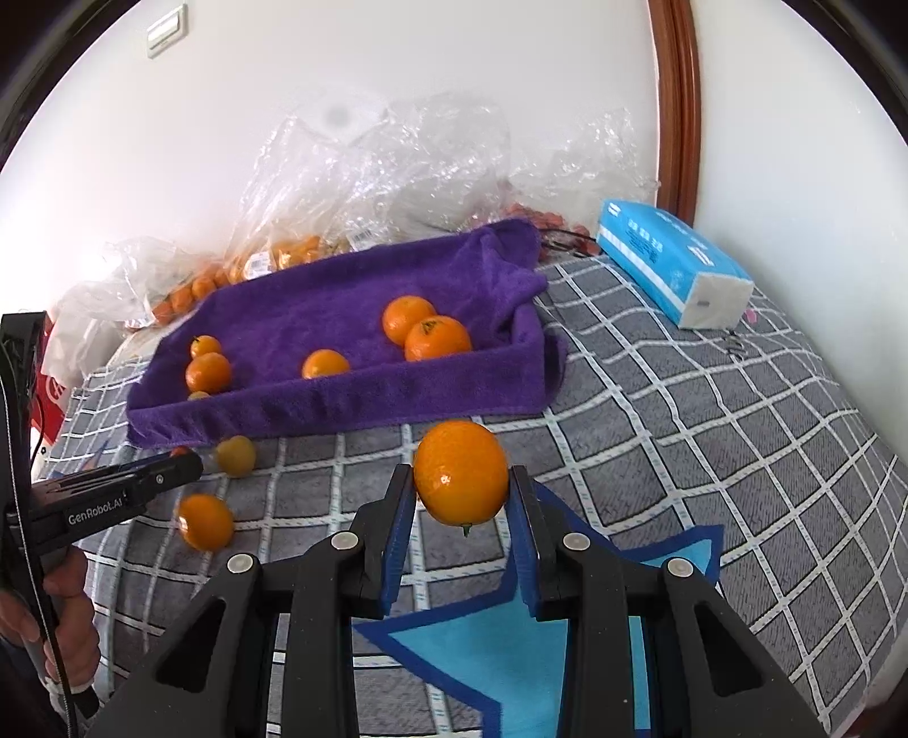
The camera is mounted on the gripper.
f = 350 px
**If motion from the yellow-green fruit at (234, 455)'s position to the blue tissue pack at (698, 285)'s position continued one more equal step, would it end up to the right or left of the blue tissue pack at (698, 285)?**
Right

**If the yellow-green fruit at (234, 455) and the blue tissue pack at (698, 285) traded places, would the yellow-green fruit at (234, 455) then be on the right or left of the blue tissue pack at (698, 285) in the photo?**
Right

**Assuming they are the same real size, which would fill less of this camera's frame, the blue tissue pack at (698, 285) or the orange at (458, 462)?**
The blue tissue pack

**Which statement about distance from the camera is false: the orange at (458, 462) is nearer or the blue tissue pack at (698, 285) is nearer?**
The blue tissue pack is nearer

